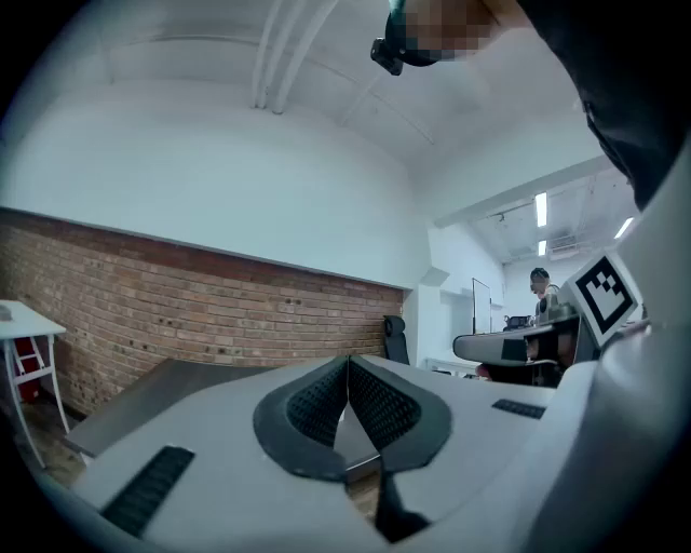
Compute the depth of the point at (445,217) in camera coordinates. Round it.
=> 5 ft
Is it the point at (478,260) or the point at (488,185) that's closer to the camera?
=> the point at (488,185)
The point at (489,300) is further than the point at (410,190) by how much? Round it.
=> 2 ft
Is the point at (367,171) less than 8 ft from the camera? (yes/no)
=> yes
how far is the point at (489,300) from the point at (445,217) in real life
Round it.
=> 7 ft
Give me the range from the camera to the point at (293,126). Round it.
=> 4 ft
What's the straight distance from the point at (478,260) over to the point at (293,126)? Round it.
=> 13 ft
